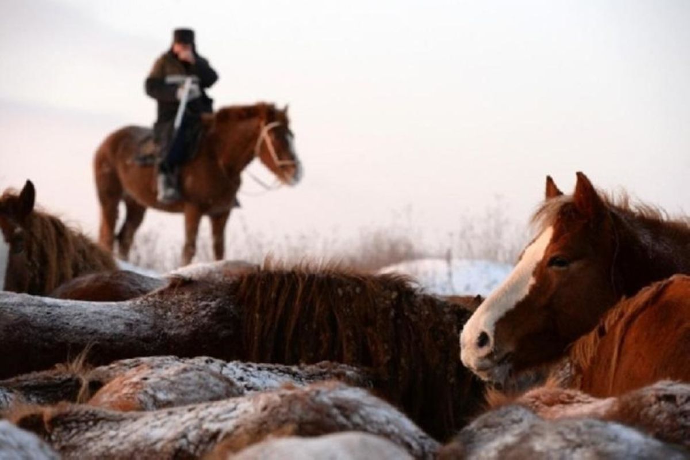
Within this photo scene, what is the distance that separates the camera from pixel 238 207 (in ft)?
108

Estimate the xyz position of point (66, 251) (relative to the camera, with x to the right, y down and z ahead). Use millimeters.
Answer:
(-1648, 129, 14733)

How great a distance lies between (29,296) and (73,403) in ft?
12.4

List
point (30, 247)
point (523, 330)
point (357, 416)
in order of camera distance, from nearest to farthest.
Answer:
point (357, 416) → point (523, 330) → point (30, 247)

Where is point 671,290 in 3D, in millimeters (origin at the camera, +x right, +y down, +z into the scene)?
(981, 182, 7488)

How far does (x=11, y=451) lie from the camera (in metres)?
4.03

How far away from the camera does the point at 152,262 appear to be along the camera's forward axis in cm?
2845

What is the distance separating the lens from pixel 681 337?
712cm

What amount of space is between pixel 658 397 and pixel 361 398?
57 cm

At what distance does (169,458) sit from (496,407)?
2.50 feet

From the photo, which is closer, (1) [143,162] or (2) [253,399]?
(2) [253,399]

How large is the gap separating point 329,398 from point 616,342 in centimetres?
342

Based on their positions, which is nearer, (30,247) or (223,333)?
(223,333)

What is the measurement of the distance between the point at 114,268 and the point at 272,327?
6.20 meters

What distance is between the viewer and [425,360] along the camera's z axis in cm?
903

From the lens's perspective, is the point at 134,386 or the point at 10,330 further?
the point at 10,330

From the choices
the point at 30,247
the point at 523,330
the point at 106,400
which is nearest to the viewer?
the point at 106,400

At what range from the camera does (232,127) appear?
32412 millimetres

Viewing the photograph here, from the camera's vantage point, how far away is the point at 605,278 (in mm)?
8840

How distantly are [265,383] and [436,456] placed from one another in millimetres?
2426

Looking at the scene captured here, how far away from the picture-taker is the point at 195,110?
31.9 meters

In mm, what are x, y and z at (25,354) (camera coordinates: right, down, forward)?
(-1142, 444, 8904)

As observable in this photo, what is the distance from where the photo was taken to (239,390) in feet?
20.7
